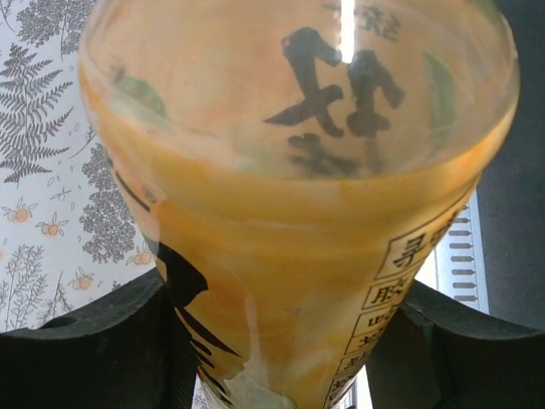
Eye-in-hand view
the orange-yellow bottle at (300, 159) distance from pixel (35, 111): 43.1 centimetres
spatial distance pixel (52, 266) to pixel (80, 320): 33.7 centimetres
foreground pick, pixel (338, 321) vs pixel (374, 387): Pixel (338, 321)
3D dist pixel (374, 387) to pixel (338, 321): 4.7 centimetres
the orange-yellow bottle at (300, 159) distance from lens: 5.9 centimetres
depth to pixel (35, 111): 40.1 centimetres
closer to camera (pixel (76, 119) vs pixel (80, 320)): Pixel (80, 320)
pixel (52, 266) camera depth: 36.2 centimetres
